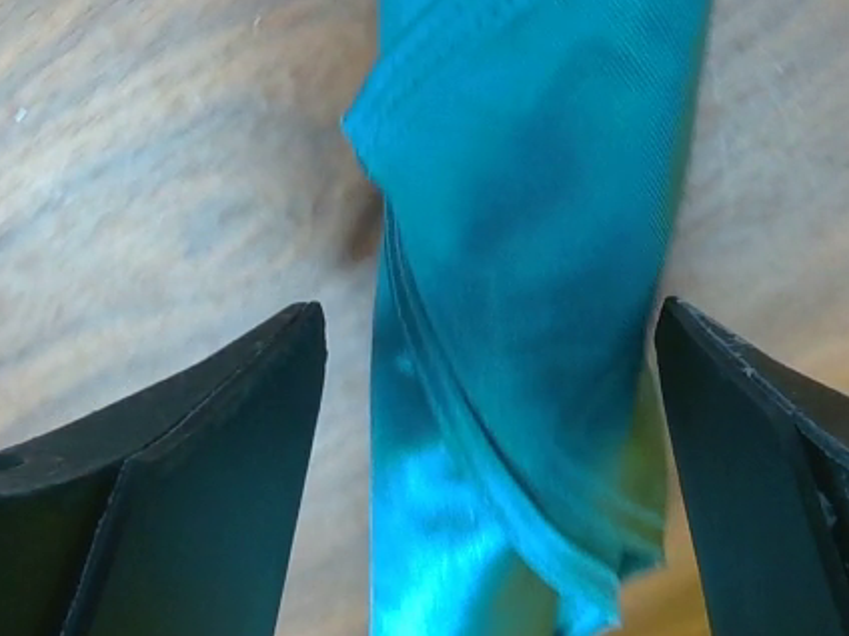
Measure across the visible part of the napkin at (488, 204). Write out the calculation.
Physical size ≈ 5.2 cm
Edges: (384, 194), (670, 223)
Size in pixels = √((670 - 384)² + (223 - 194)²) = 287 px
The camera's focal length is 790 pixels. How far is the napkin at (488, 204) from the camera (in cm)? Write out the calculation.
Distance = focal length × physical size / size in pixels = 790 × 5.2 / 287 = 14.3 cm
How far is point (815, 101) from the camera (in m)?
0.150
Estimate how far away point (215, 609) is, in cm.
9.3
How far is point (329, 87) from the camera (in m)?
0.147
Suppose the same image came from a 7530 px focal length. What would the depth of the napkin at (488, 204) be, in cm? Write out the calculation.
Distance = focal length × physical size / size in pixels = 7530 × 5.2 / 287 = 136.4 cm
